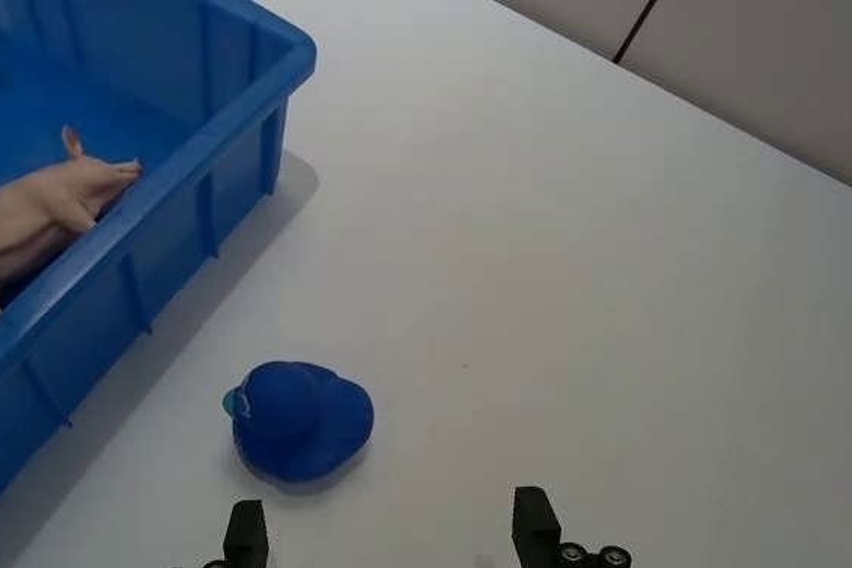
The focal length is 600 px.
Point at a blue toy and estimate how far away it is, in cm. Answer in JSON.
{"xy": [301, 421], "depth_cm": 19.9}
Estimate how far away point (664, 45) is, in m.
0.401
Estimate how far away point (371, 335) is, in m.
0.260
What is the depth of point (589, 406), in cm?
26.6
